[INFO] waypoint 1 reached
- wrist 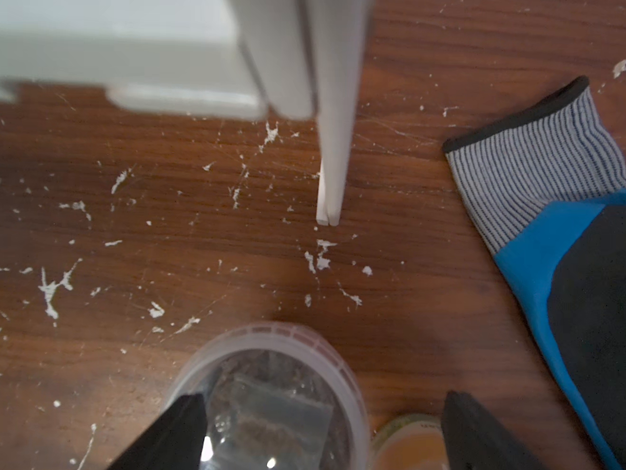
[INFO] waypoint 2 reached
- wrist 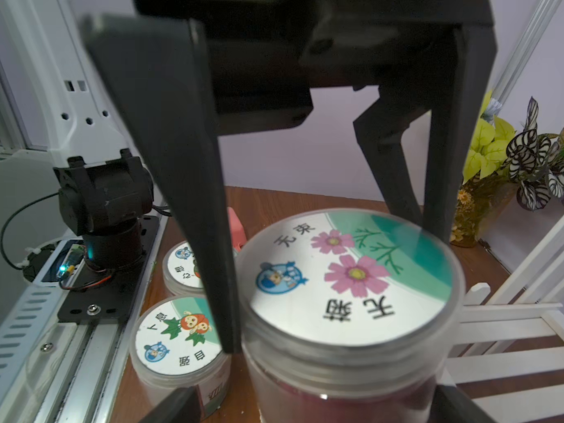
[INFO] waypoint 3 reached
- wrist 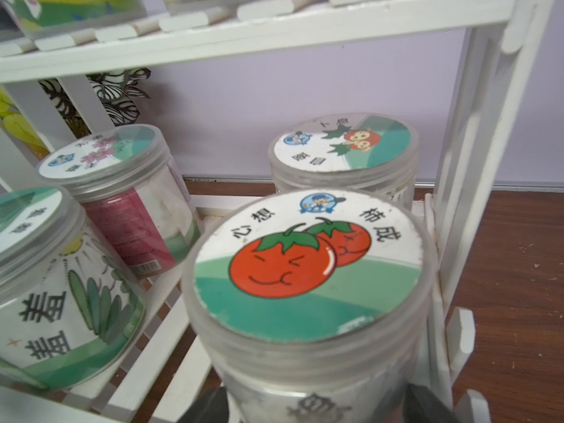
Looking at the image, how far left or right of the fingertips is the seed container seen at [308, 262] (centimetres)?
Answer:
Left 0.4 cm
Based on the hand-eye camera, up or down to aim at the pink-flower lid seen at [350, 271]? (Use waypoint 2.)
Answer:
Up
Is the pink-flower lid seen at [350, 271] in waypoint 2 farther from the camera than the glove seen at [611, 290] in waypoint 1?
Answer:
No
